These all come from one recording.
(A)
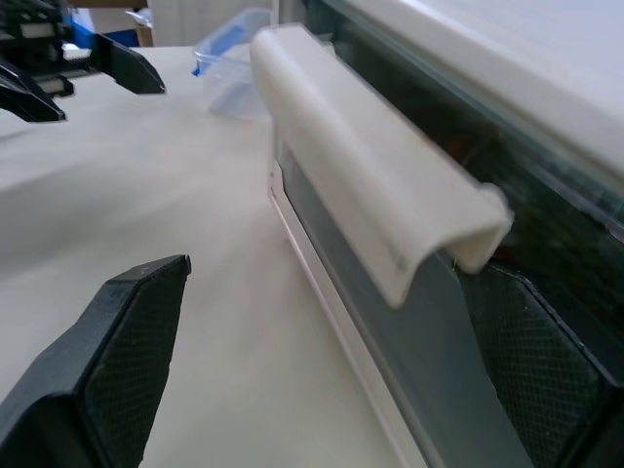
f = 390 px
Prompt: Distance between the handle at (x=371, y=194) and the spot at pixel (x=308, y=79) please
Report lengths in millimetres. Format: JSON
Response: {"answer_mm": 51}

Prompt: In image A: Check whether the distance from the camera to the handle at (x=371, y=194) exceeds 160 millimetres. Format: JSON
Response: {"answer": false}

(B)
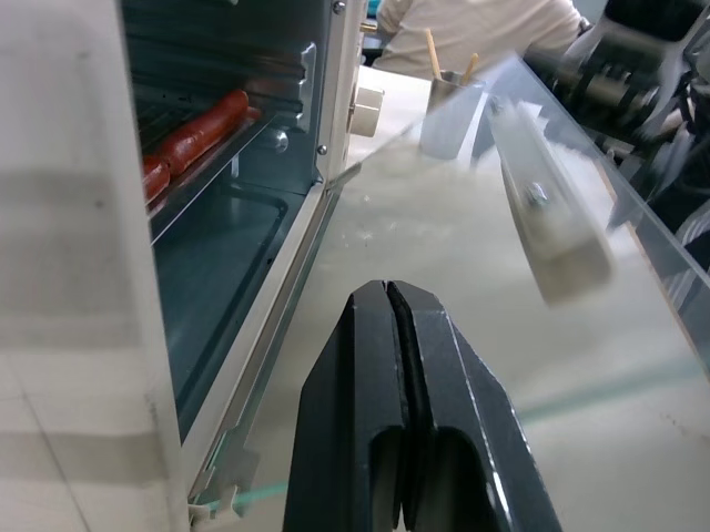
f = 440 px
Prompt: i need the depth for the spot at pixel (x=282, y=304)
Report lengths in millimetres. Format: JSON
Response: {"answer_mm": 232}

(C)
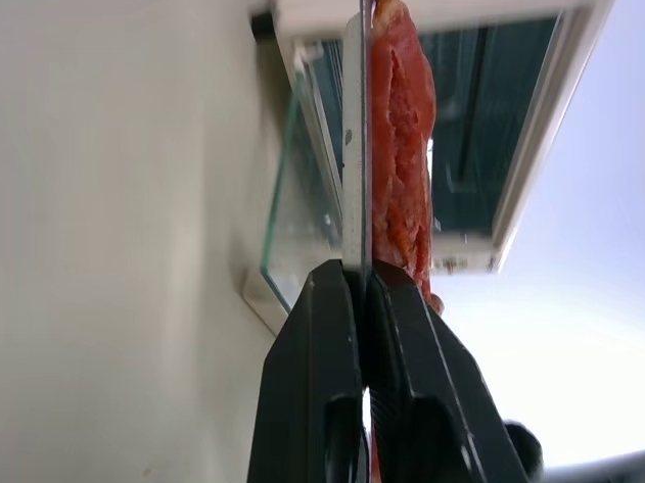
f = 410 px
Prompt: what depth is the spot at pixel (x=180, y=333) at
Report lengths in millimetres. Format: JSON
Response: {"answer_mm": 171}

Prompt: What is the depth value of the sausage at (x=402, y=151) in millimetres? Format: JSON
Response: {"answer_mm": 100}

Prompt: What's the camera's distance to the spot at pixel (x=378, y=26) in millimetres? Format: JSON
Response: {"answer_mm": 96}

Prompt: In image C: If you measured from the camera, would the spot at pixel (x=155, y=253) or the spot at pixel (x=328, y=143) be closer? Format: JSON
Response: {"answer": "spot at pixel (x=155, y=253)"}

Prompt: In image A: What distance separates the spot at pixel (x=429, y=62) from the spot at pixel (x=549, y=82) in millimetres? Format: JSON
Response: {"answer_mm": 35}

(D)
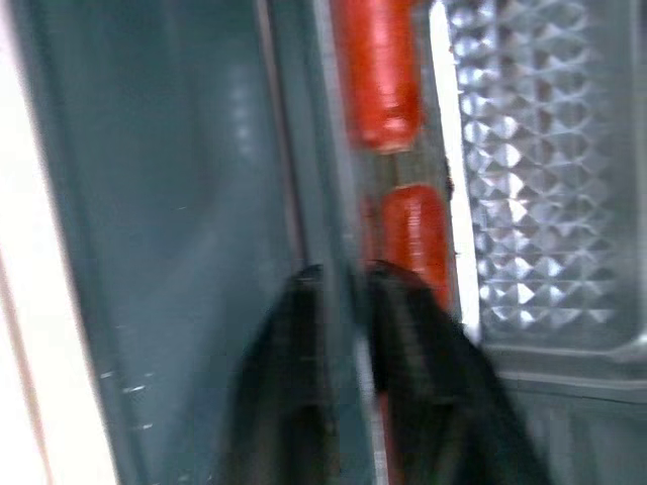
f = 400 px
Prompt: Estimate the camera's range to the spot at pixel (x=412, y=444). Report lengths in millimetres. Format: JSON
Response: {"answer_mm": 63}

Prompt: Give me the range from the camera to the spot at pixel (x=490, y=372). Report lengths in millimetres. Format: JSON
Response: {"answer_mm": 65}

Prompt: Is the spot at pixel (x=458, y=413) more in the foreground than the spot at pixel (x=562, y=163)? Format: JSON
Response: {"answer": true}

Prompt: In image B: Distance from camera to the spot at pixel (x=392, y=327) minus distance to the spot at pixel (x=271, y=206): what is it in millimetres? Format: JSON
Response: {"answer_mm": -271}

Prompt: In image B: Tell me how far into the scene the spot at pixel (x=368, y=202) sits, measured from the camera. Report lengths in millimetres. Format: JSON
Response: {"answer_mm": 399}

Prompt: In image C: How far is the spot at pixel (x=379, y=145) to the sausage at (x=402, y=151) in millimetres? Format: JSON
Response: {"answer_mm": 7}

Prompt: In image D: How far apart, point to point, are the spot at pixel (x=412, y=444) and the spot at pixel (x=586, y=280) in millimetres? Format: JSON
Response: {"answer_mm": 195}

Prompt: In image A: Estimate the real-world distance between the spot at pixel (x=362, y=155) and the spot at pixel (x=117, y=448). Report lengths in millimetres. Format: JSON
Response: {"answer_mm": 75}

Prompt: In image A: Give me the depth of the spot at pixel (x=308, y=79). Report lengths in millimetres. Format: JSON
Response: {"answer_mm": 116}

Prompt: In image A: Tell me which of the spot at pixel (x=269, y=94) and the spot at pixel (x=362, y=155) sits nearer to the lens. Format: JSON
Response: {"answer": "spot at pixel (x=362, y=155)"}

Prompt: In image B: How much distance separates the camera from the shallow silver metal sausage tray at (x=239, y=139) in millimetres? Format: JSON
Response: {"answer_mm": 260}

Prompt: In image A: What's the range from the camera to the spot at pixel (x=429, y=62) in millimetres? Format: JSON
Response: {"answer_mm": 101}

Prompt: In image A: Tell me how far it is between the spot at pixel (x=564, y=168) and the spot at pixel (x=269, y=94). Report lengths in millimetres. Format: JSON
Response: {"answer_mm": 94}

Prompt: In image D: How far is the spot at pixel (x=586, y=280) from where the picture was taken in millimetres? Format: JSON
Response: {"answer_mm": 211}

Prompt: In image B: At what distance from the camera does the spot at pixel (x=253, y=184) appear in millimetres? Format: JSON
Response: {"answer_mm": 345}

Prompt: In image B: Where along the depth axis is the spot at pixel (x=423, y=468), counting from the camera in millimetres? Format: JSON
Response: {"answer_mm": 62}

